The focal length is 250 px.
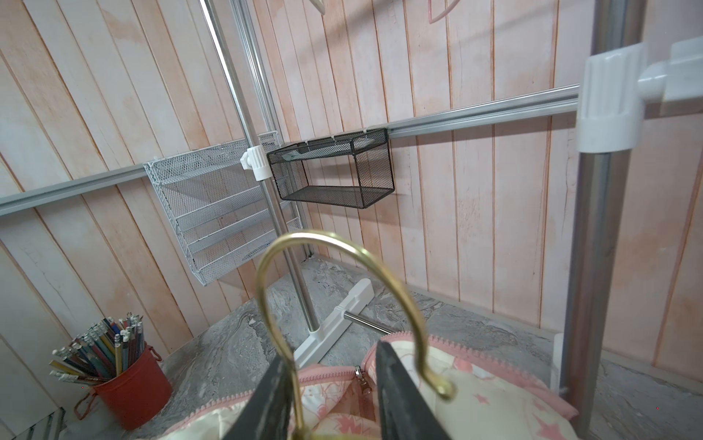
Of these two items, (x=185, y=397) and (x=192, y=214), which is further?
(x=192, y=214)

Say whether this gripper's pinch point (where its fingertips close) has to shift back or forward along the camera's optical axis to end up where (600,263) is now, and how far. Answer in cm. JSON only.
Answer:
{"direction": "forward", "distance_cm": 7.4}

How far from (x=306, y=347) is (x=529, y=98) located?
53.5cm

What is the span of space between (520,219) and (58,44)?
38.14 inches

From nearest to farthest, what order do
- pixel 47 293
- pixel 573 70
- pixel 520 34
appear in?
pixel 573 70, pixel 520 34, pixel 47 293

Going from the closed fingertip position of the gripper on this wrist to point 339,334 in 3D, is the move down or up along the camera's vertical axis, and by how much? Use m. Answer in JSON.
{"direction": "down", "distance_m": 0.184}

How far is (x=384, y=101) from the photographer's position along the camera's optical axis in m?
0.55

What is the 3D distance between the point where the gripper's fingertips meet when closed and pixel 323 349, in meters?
0.44

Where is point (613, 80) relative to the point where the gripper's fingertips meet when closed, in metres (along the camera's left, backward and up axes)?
(-0.151, -0.039, 0.120)

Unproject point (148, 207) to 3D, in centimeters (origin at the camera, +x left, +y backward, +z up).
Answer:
(48.5, -63.2, 2.2)

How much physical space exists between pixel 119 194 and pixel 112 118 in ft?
0.55

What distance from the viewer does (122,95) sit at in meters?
0.58

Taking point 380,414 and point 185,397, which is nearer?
point 380,414

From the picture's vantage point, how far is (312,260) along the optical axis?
2.924ft

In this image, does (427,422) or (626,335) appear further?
(626,335)

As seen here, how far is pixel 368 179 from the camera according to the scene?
62.7 cm

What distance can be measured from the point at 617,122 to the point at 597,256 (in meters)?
0.08

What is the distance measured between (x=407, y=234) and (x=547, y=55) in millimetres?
391

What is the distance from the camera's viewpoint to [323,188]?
0.69 meters

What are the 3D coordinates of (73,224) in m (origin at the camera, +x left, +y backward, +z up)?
(0.588, -0.546, -0.017)

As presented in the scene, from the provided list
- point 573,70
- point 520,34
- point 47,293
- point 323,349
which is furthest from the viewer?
point 47,293

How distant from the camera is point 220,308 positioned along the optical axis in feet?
2.55

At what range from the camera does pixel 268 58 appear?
77.9cm

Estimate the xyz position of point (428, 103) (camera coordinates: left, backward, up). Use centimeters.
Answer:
(-18.2, -48.5, 20.9)

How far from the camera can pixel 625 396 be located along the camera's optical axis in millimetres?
334

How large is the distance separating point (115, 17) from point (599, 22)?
2.768 ft

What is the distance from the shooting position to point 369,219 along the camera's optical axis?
2.290 ft
